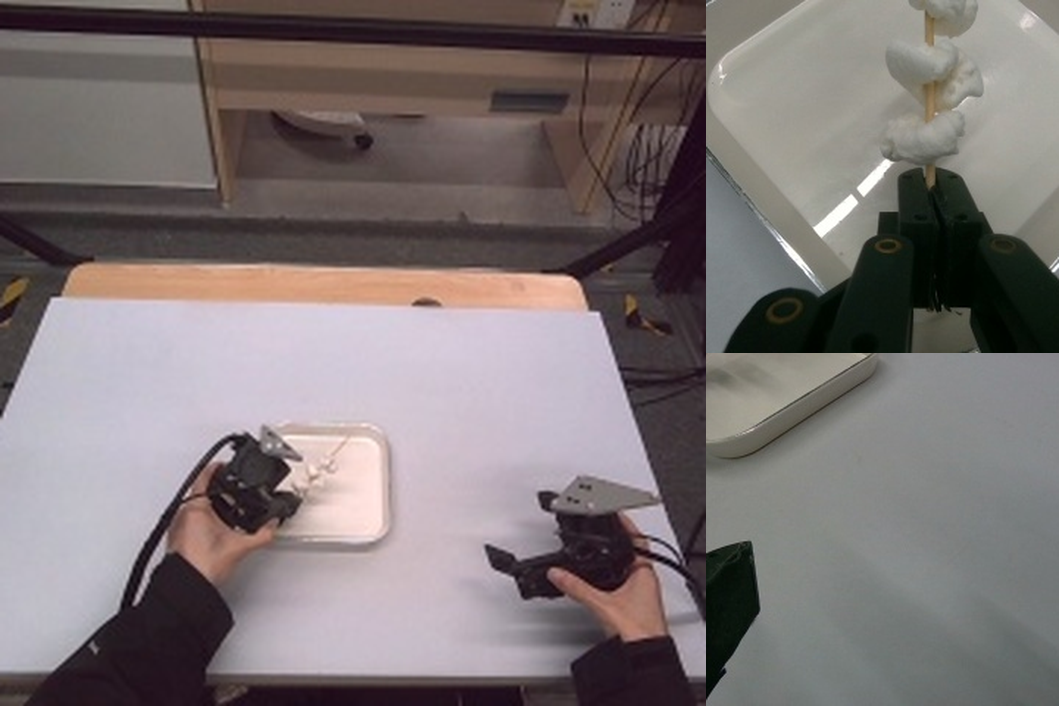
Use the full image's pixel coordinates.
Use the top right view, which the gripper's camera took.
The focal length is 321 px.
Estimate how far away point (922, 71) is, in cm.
8.8
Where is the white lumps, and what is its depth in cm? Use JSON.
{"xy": [924, 136], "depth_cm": 8.7}
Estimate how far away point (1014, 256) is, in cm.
6.4
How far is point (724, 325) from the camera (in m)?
0.105
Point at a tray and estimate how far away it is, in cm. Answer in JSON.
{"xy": [730, 94], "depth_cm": 12.5}
